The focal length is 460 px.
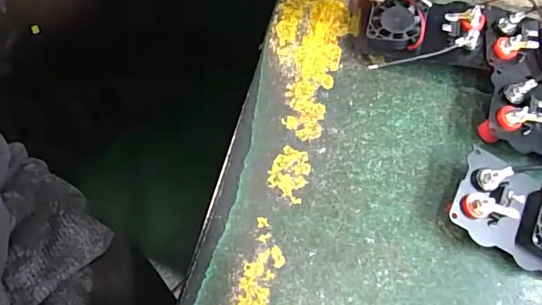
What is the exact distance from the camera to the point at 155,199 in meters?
1.09

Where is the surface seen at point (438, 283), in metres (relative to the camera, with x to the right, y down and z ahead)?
(0.103, 0.081, 0.276)

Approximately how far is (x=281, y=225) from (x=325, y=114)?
8.9 cm

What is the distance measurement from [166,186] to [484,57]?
2.967 feet

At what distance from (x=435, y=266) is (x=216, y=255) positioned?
13.7cm

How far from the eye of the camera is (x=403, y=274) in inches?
10.99

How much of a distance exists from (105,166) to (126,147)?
0.237 feet

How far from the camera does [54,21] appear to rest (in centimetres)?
123.8

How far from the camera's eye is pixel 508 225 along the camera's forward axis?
273 millimetres

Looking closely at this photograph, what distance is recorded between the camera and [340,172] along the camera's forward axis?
12.17 inches

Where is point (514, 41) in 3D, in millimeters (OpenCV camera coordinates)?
(169, -77, 314)

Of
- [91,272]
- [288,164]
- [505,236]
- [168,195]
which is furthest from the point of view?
[168,195]

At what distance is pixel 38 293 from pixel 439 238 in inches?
10.93

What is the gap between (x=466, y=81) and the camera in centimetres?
33.7

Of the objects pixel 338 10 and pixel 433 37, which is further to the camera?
pixel 338 10

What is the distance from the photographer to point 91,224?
349 millimetres

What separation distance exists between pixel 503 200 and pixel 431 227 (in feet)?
0.15

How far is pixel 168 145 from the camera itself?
1.18 metres

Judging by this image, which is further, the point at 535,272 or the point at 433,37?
the point at 433,37

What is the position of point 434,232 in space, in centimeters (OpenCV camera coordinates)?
(10.6, 5.2, 29.0)

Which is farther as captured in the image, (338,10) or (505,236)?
(338,10)

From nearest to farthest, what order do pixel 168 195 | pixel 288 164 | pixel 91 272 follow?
pixel 288 164 < pixel 91 272 < pixel 168 195

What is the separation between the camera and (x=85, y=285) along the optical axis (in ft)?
1.15
